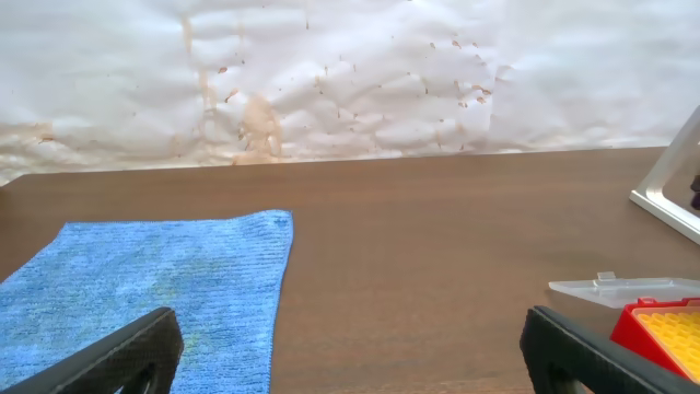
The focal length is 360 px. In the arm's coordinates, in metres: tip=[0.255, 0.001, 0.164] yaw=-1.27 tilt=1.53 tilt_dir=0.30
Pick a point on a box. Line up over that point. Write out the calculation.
Box: at (662, 327)
Going straight down, the gripper lands: below the image
Error right in the image ≈ 0.205 m
Error up in the image ≈ 0.110 m
Image right, in the arm's axes = (cos(yaw), sin(yaw)) = (cos(-1.27), sin(-1.27)) = (0.296, -0.955)
Image up, in the arm's axes = (-sin(yaw), cos(yaw)) = (0.955, 0.296)
Move = error right × image right + error up × image up = 0.205 × (0.296, -0.955) + 0.110 × (0.955, 0.296) = (0.166, -0.163) m
Target = tip + move = (0.255, 0.001) + (0.166, -0.163) = (0.421, -0.162) m
Distance to move = √(0.166² + (-0.163)²) = 0.233 m
Lined up already (within 0.02 m)? 0.233 ≥ 0.02, so no
